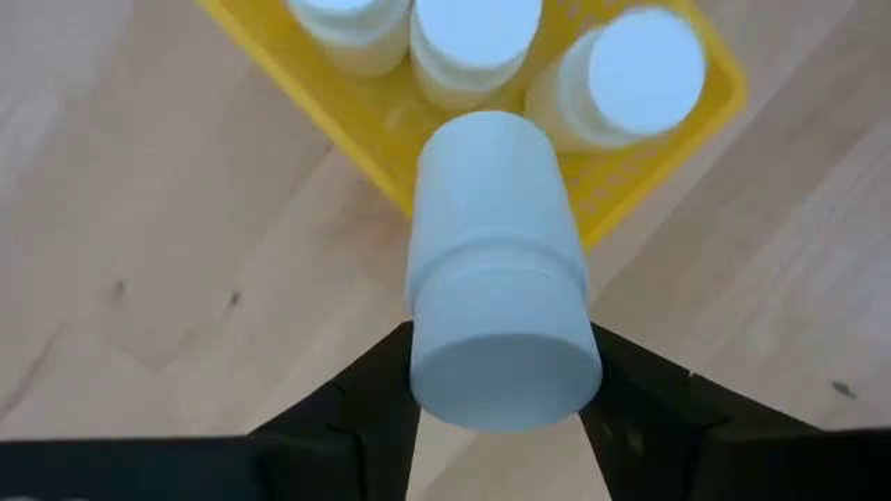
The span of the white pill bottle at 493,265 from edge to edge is 3.7 cm.
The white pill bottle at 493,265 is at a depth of 8.4 cm.
